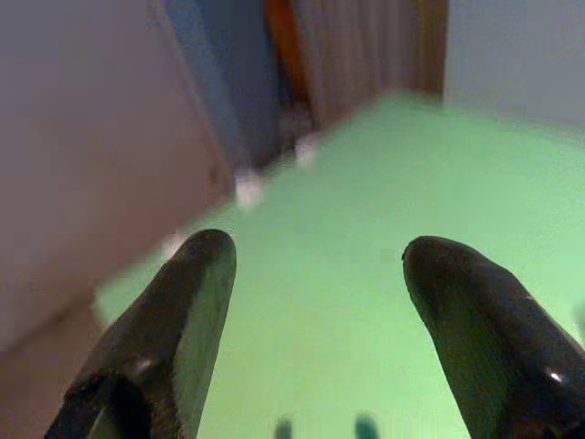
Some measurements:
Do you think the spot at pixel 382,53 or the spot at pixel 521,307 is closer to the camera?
the spot at pixel 521,307
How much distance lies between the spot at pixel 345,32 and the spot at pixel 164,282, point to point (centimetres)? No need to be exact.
90 centimeters
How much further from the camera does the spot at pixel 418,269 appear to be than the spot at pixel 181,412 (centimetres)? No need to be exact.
3 centimeters
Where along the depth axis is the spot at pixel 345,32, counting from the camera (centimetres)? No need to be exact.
84 centimeters
